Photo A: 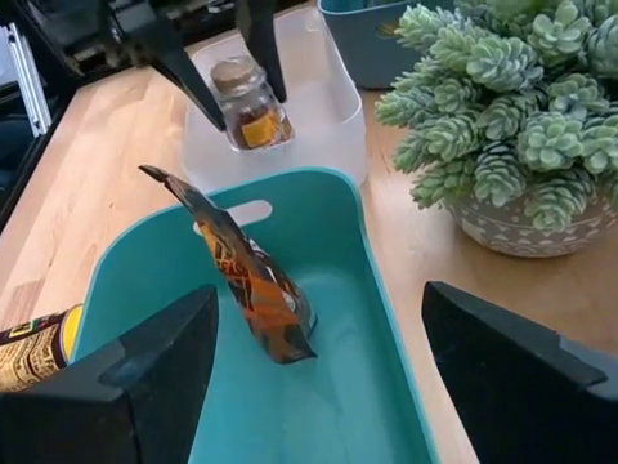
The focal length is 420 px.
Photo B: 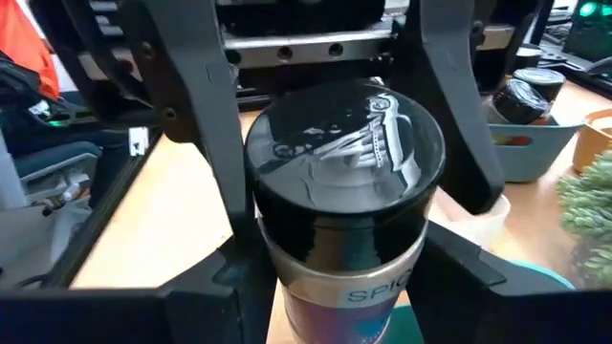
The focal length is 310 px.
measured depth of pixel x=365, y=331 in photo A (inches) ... 9.3
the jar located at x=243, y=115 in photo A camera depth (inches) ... 10.9
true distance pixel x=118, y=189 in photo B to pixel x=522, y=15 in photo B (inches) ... 17.7
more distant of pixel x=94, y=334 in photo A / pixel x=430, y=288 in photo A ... pixel x=94, y=334 in photo A
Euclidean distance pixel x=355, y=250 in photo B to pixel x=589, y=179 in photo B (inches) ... 9.5
